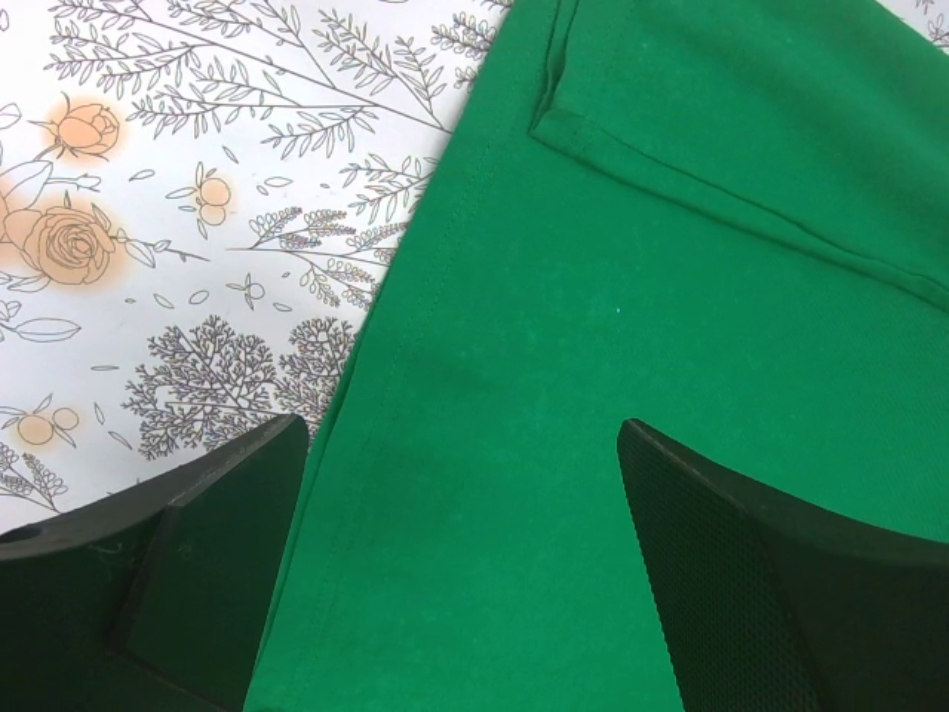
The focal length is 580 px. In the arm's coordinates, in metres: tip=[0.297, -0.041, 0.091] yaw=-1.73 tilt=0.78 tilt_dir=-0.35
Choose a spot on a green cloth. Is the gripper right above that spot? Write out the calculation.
Green cloth: pixel (679, 223)
Spot straight below the gripper: (424, 385)
Gap right in the picture ≈ 0.100 m
Gap up in the picture ≈ 0.063 m
Picture right, in the arm's axes = (cos(yaw), sin(yaw)) = (cos(-1.73), sin(-1.73)) = (-0.159, -0.987)
Picture up, in the arm's axes = (-sin(yaw), cos(yaw)) = (0.987, -0.159)
Move = gap right × picture right + gap up × picture up = 0.100 × (-0.159, -0.987) + 0.063 × (0.987, -0.159) = (0.046, -0.109) m
Goal = tip + move = (0.297, -0.041) + (0.046, -0.109) = (0.343, -0.150) m
Length of the move = √(0.046² + (-0.109)²) = 0.118 m
Lined up (within 0.02 m)? 0.118 ≥ 0.02, so no
